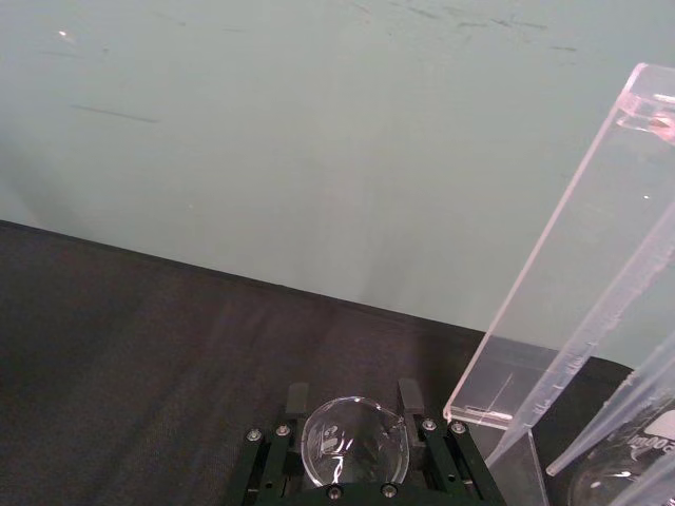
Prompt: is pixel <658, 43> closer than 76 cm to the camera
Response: Yes.

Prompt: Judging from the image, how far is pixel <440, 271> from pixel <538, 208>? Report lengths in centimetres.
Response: 15.8 cm.

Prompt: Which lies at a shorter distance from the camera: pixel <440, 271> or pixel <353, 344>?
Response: Pixel <353, 344>.

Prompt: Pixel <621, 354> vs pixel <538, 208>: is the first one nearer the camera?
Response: No.

